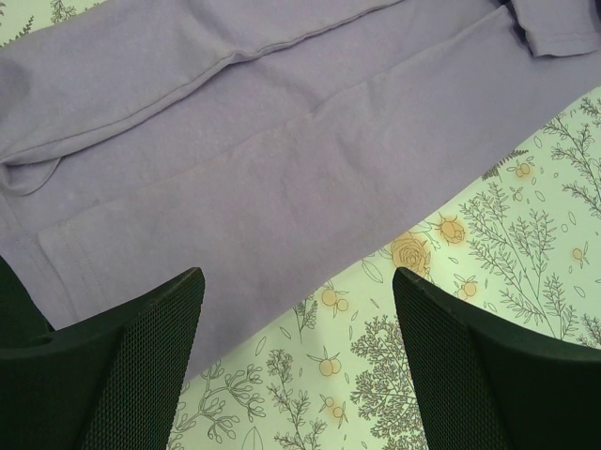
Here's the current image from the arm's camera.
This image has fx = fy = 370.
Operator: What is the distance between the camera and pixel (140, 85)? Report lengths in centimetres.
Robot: 26.1
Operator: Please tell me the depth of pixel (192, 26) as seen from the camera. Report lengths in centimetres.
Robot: 27.2
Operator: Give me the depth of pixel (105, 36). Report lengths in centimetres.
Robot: 26.3
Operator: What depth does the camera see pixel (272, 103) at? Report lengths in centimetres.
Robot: 27.2
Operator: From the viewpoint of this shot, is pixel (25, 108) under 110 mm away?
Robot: No
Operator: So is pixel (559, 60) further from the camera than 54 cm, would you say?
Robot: No
